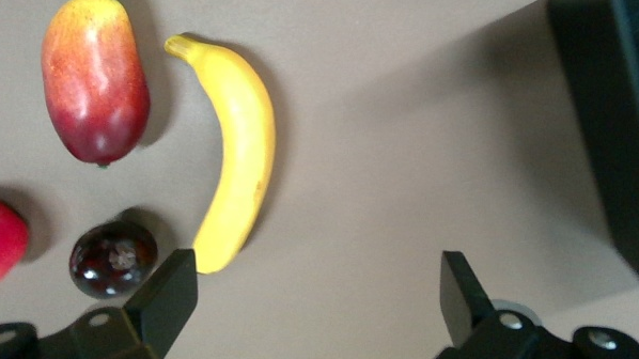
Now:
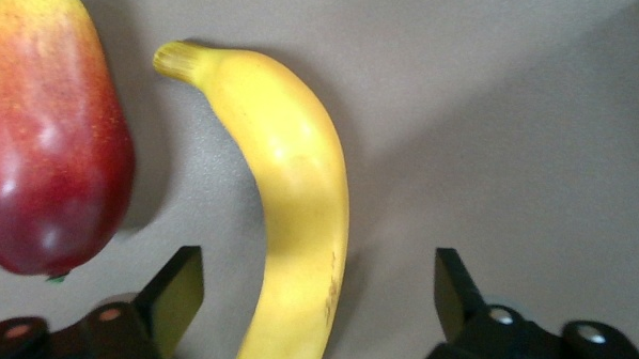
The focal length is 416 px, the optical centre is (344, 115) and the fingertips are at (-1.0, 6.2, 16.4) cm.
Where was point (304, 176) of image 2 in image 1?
[246, 123]
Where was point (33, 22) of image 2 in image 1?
[99, 23]
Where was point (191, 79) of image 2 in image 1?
[186, 60]
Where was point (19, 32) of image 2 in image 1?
[92, 28]
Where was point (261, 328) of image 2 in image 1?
[217, 204]
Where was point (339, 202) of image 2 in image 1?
[266, 139]
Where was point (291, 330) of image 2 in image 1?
[234, 207]
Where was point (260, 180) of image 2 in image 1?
[222, 123]
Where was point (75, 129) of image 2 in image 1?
[120, 85]
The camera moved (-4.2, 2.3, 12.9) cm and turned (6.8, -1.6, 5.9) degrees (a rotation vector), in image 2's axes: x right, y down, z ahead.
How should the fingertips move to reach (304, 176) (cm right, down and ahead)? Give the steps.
Same point in image 1: (246, 123)
Lens distortion: small
Without the rotation = (246, 123) rotated by (-6.8, 1.6, -5.9) degrees = (261, 182)
Disparity in x = 261 - 304 = -43 px
Pixels from centre = 261 - 344 = -83 px
Depth = (focal length * move right - pixels from centre * move ahead) / disparity = (416 * (-4.2) - (-83) * 12.9) / (-43) = (-1747.2 - (-1070.7)) / (-43) = -676.5 / (-43) = 15.7 cm
Right of the camera = (x - centre x) * depth / focal length = (304 - 344) * 15.7 / 416 = -1.5 cm
Down from the camera = (y - centre y) * depth / focal length = (176 - 115) * 15.7 / 416 = 2.3 cm
Offset = (right, down, depth) - fingertips = (-1.5, 2.3, 15.7) - (-1.0, 6.2, 16.4) = (-0.5, -3.9, -0.7) cm
Would the fingertips close on that exact spot? no
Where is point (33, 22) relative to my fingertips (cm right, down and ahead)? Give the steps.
Same point in image 1: (99, 23)
Lens distortion: small
Without the rotation = (99, 23) rotated by (-6.8, 1.6, -5.9) degrees = (113, 99)
Disparity in x = 113 - 33 = 80 px
Pixels from centre = 113 - 344 = -231 px
Depth = (focal length * move right - pixels from centre * move ahead) / disparity = (416 * (-4.2) - (-231) * 12.9) / 80 = (-1747.2 - (-2979.9)) / 80 = 1232.7 / 80 = 15.4 cm
Right of the camera ≈ -11.7 cm
Down from the camera ≈ -3.5 cm
Offset = (right, down, depth) - fingertips = (-11.7, -3.5, 15.4) - (-1.0, 6.2, 16.4) = (-10.7, -9.7, -1.0) cm
Would the fingertips close on that exact spot? no
